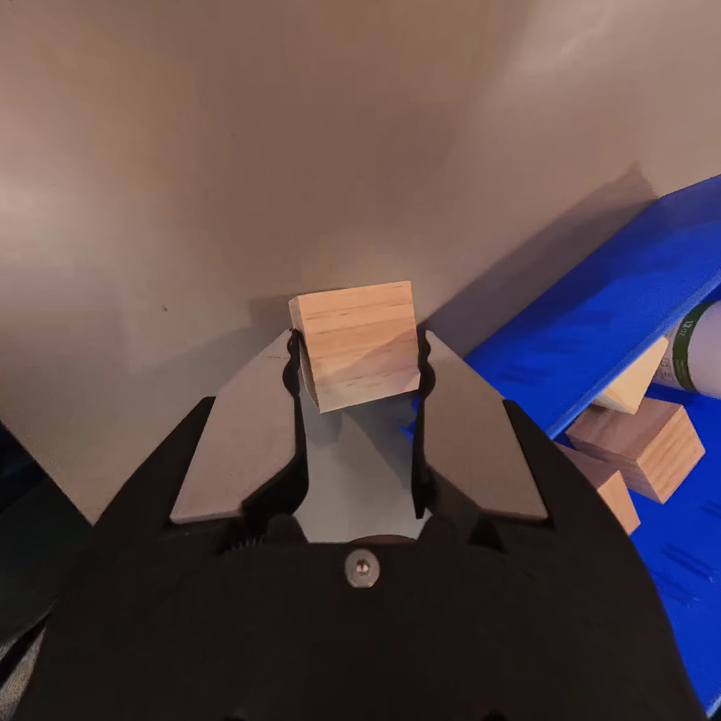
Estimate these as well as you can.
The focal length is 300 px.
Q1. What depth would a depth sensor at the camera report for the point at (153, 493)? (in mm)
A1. 65

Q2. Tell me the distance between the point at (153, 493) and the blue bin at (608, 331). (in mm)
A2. 175

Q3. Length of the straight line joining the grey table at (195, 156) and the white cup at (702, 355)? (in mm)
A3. 325

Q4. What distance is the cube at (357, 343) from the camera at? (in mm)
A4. 133

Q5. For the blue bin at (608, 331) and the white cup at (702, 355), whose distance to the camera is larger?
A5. white cup

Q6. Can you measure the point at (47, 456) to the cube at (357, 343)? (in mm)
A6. 159

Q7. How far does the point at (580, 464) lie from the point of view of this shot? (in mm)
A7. 206

